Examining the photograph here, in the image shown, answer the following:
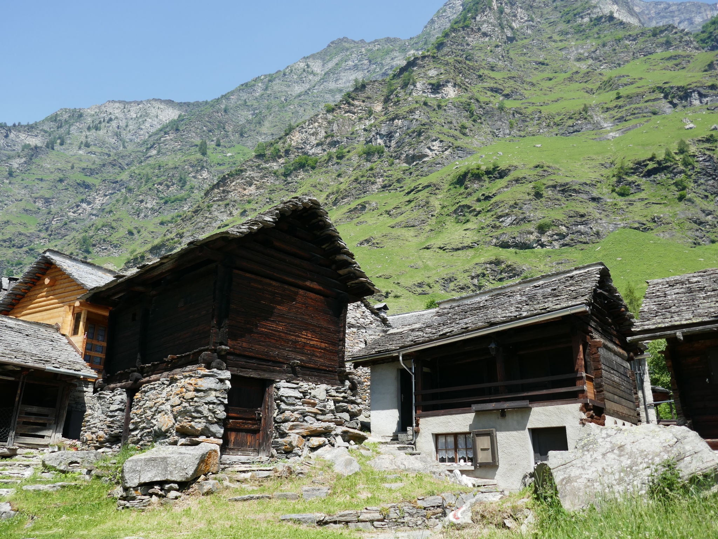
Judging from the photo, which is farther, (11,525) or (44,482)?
(44,482)

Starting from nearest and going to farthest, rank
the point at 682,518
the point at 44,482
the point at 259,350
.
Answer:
the point at 682,518, the point at 44,482, the point at 259,350

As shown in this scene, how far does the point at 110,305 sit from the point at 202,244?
851 centimetres

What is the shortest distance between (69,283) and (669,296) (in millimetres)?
27121

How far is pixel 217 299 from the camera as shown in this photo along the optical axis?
18047 mm

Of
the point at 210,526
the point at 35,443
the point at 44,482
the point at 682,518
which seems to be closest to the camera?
the point at 682,518

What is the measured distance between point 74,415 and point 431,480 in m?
18.2

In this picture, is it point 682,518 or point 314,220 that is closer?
point 682,518

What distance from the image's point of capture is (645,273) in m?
69.8

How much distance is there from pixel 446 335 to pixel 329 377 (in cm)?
484

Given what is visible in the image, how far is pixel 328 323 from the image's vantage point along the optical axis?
72.4 ft

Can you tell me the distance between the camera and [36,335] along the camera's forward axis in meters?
25.5

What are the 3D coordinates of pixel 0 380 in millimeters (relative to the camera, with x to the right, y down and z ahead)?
(-14989, 4644, 22984)

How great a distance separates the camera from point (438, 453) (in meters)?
20.9

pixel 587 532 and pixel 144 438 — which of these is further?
pixel 144 438

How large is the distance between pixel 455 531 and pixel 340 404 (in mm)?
10782

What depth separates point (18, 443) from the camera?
72.9 feet

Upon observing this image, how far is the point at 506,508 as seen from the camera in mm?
10219

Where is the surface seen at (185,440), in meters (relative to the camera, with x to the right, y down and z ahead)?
(-5.12, 5.03, 16.20)

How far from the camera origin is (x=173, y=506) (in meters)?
13.6

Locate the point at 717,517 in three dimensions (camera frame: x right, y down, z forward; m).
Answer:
(4.92, 3.40, 7.54)

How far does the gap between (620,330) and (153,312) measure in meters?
19.1

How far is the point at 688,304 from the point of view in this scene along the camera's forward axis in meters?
18.1
